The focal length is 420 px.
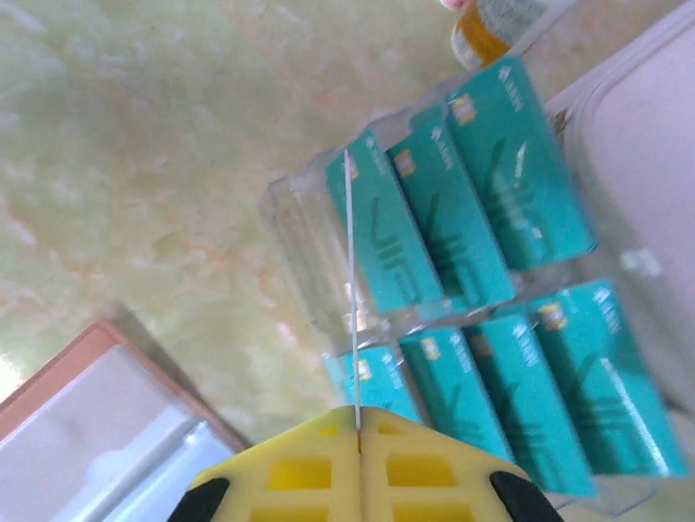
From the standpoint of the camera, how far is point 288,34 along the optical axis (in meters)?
0.27

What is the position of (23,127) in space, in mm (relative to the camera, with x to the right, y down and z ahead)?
(-182, -74, 232)

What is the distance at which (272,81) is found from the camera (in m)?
0.27

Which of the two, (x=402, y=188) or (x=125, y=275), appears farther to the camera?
(x=125, y=275)

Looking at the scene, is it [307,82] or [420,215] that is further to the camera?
[307,82]

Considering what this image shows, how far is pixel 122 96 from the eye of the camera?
0.805 feet

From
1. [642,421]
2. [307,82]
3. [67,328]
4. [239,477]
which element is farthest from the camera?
[307,82]

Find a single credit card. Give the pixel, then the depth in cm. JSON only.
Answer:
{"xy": [389, 250], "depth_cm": 21.5}

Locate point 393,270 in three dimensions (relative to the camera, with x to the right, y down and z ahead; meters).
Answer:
(0.022, 0.004, 0.219)

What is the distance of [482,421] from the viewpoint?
0.648 feet

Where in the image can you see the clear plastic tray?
(299, 234)

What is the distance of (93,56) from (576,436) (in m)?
0.32

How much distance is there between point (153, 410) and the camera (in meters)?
0.22

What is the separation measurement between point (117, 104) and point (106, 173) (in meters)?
0.04

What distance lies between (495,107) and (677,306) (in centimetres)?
13.2

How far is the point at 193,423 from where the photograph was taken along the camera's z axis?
23.1 centimetres

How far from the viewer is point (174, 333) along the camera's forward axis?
0.24 metres

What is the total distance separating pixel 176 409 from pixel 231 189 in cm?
12.8

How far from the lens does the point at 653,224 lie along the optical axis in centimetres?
20.2
